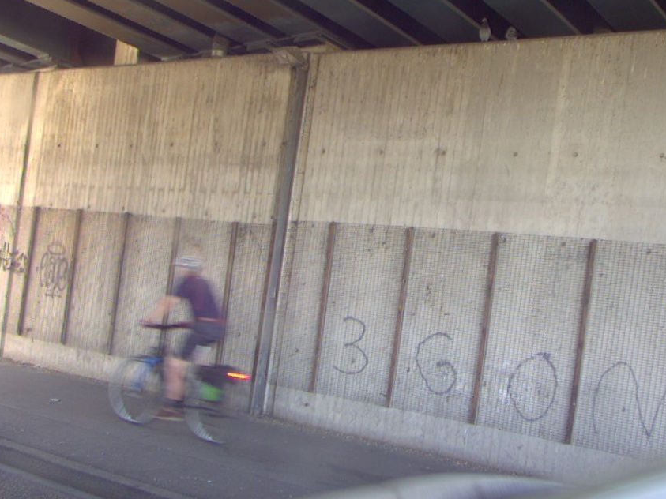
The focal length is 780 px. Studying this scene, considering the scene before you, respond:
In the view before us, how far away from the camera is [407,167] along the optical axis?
9154 millimetres

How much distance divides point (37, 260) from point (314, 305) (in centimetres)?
547

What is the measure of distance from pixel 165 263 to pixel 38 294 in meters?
2.79

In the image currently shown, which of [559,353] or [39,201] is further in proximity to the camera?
[39,201]

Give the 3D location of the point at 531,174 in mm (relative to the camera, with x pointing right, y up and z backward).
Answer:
(2114, 759, -8335)

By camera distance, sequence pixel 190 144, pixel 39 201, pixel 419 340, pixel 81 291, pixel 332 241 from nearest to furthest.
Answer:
pixel 419 340, pixel 332 241, pixel 190 144, pixel 81 291, pixel 39 201

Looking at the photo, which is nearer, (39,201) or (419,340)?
(419,340)

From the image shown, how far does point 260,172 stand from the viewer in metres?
10.3

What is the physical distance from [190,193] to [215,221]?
0.61m

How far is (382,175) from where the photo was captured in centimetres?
932

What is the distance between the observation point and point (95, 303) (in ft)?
38.6

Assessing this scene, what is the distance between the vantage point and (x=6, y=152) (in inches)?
530

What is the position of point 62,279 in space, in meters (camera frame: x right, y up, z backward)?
(-4.18, -0.45, -12.27)

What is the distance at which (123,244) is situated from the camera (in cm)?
1154

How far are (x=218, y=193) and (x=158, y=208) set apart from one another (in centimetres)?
112

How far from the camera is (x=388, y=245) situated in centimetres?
915

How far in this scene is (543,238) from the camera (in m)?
8.14

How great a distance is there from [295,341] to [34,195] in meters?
5.78

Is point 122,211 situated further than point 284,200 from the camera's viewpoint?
Yes

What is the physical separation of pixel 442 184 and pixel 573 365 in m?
2.44

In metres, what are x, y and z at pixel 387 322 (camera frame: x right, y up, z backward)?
(0.64, -0.81, -9.00)

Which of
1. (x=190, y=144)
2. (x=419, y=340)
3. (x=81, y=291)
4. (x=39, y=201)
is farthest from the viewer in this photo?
(x=39, y=201)

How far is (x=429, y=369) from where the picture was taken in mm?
8626
